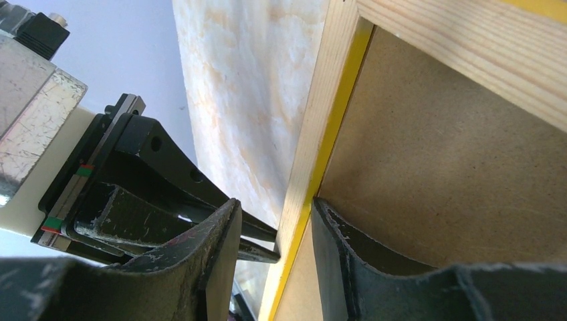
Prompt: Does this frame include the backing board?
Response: Yep

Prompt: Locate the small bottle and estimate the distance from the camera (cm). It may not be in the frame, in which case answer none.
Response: none

